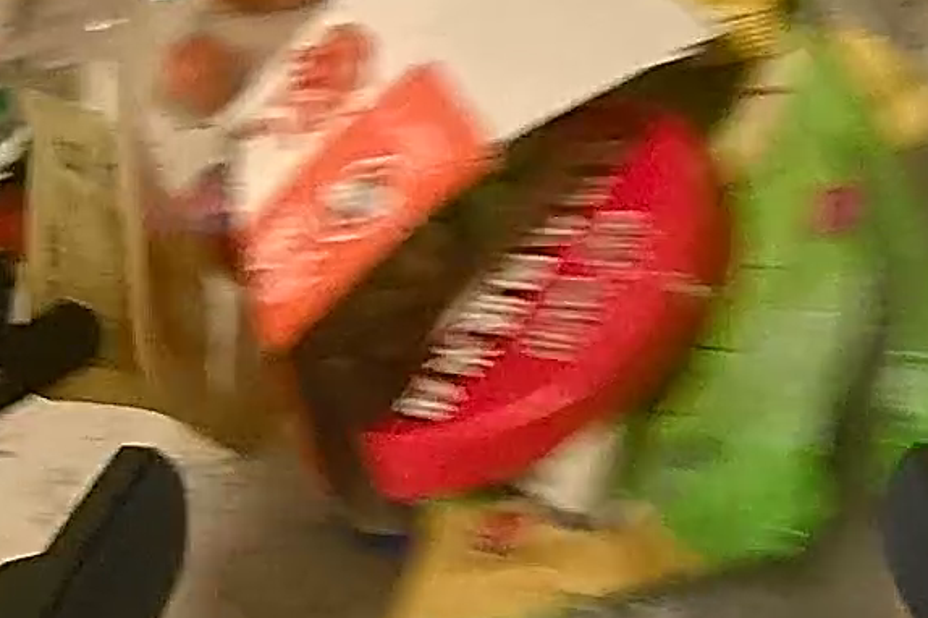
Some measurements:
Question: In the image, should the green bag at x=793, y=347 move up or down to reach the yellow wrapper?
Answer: down

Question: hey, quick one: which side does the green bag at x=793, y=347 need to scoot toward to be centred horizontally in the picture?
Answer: left

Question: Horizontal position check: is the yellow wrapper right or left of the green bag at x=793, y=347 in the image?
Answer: left

